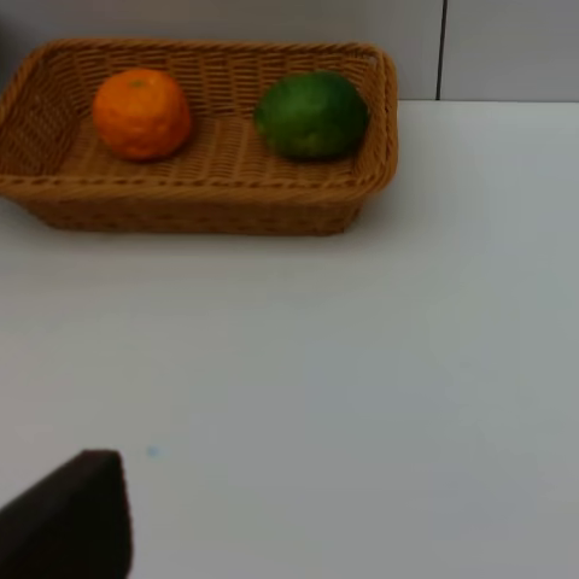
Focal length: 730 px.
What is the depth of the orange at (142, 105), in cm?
57.6
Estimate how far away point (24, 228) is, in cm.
54.3
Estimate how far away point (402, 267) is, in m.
0.525
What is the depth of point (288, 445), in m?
0.426
